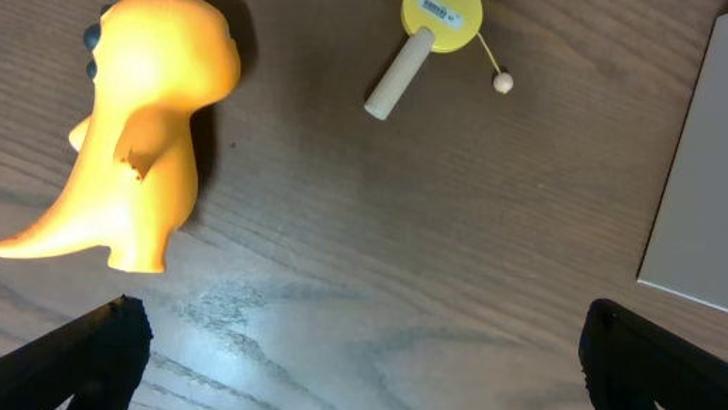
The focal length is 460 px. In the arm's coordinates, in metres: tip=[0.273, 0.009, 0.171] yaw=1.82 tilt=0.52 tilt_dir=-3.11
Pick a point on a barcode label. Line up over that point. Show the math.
Barcode label: pixel (429, 3)
Where the gripper would land: (320, 231)
Error right in the image: about 0.062 m
Error up in the image: about 0.137 m
Image right, in the arm's axes = (cos(yaw), sin(yaw)) = (cos(1.82), sin(1.82)) = (-0.247, 0.969)
Image up, in the arm's axes = (-sin(yaw), cos(yaw)) = (-0.969, -0.247)
Move = error right * image right + error up * image up = 0.062 * (-0.247, 0.969) + 0.137 * (-0.969, -0.247) = (-0.148, 0.026) m
Target = tip + move = (0.273, 0.009) + (-0.148, 0.026) = (0.125, 0.035) m
Distance to move = sqrt((-0.148)^2 + 0.026^2) = 0.150 m
Lined up already (within 0.02 m)? 0.150 >= 0.02, so no
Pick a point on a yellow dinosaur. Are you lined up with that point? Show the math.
Yellow dinosaur: pixel (164, 67)
Where the gripper would land: (320, 231)
Error right in the image: about -0.076 m
Error up in the image: about 0.082 m
Image right, in the arm's axes = (cos(yaw), sin(yaw)) = (cos(1.82), sin(1.82)) = (-0.247, 0.969)
Image up, in the arm's axes = (-sin(yaw), cos(yaw)) = (-0.969, -0.247)
Move = error right * image right + error up * image up = -0.076 * (-0.247, 0.969) + 0.082 * (-0.969, -0.247) = (-0.061, -0.094) m
Target = tip + move = (0.273, 0.009) + (-0.061, -0.094) = (0.212, -0.085) m
Distance to move = sqrt((-0.061)^2 + (-0.094)^2) = 0.112 m
Lined up (within 0.02 m)? 0.112 >= 0.02, so no
